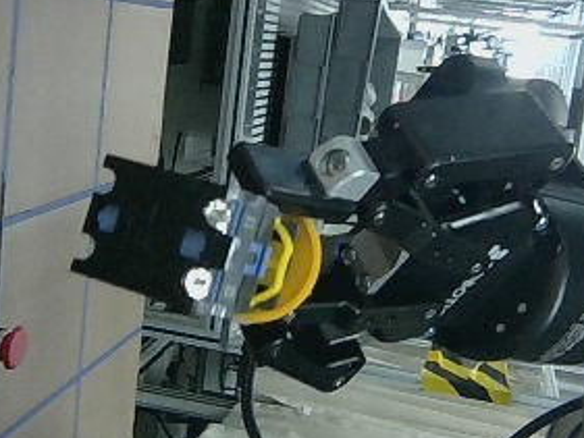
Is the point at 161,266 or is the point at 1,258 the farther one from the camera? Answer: the point at 1,258
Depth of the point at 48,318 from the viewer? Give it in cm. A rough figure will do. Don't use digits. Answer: one hundred eleven centimetres
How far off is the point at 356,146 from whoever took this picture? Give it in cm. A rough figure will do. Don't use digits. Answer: thirty-three centimetres
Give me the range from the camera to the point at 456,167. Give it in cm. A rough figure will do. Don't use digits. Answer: thirty-three centimetres
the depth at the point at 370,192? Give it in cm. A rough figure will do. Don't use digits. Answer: thirty-four centimetres
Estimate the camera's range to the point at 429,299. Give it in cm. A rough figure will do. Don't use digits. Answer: thirty-seven centimetres
